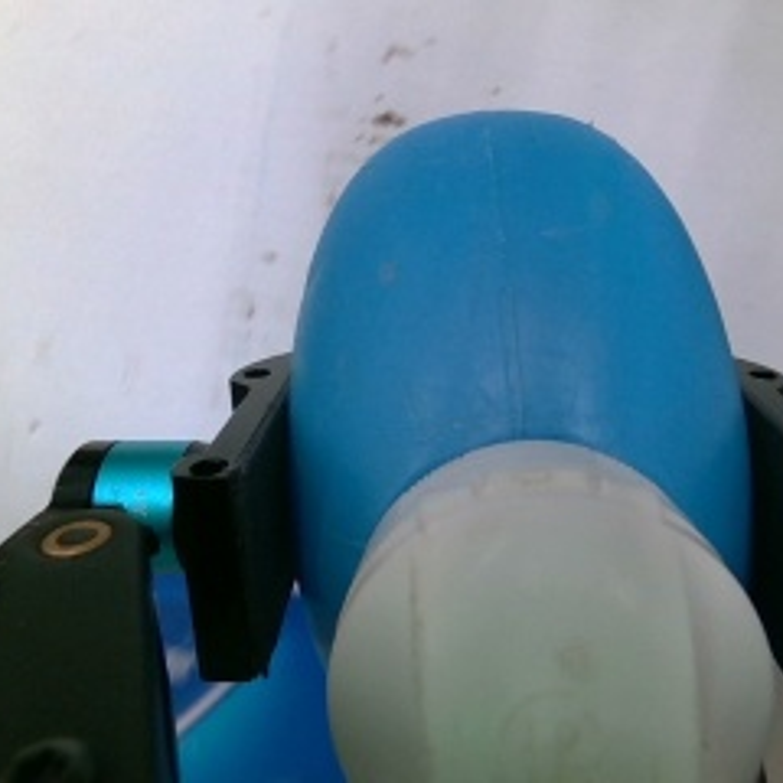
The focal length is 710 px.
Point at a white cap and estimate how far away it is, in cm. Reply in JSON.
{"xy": [552, 657], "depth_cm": 5.5}
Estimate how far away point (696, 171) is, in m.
0.344
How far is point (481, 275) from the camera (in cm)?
8.7
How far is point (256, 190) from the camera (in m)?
0.373
